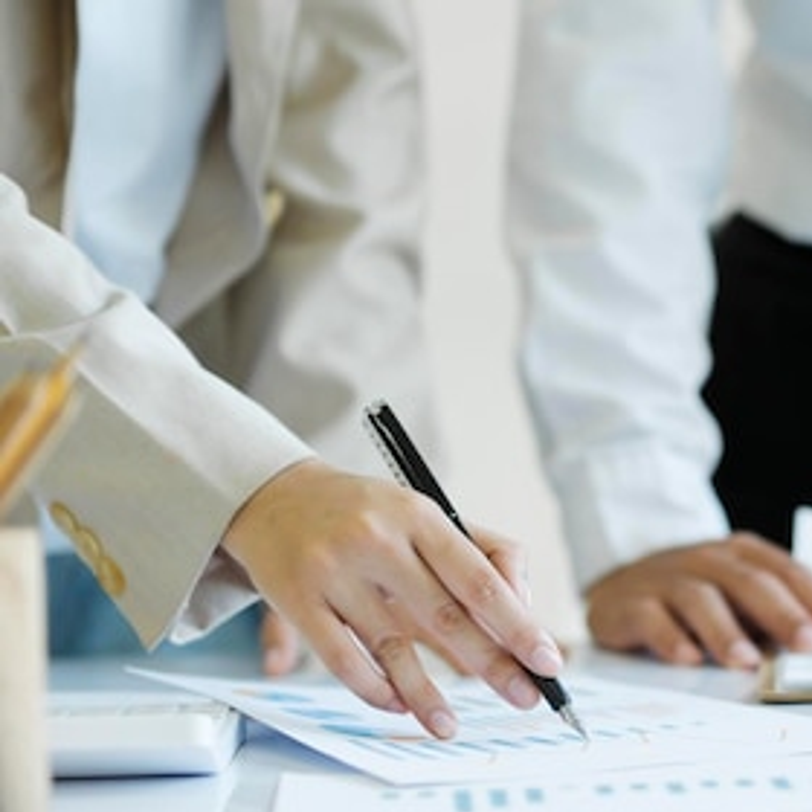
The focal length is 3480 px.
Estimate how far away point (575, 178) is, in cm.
177.0
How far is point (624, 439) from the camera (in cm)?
172.6
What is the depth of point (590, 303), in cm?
175.9
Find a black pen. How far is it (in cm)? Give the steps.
Position in the image: (430, 488)
Opposite edges: (372, 404), (584, 738)
Size in pixels = sqrt((584 - 372)^2 + (738 - 404)^2) = 396 px
Real size ≈ 15.0 cm
Depth = focal length * real size / size in pixels = 3480 * 15.0 / 396 = 131.8 cm
